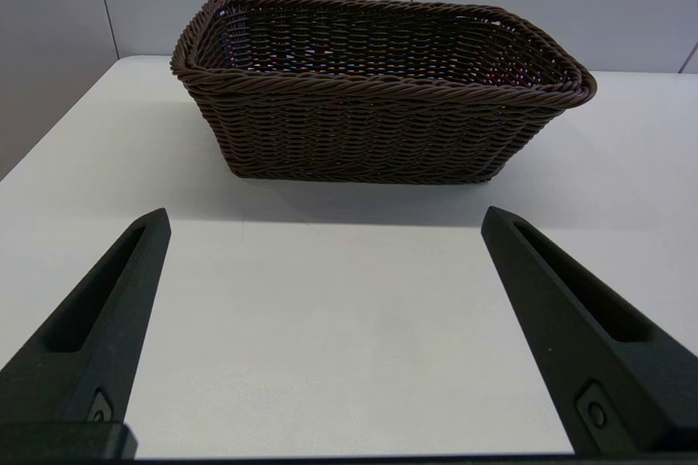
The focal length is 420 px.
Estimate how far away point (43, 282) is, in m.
0.26
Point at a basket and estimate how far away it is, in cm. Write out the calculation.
Pixel: (364, 91)
Opposite edges: (185, 86), (591, 97)
Size in pixels = √((591 - 185)² + (97 - 86)²) = 406 px
Actual size ≈ 26.8 cm
Depth = focal length × actual size / size in pixels = 420 × 26.8 / 406 = 27.7 cm
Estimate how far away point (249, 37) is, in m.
0.42
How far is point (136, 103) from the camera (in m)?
0.47
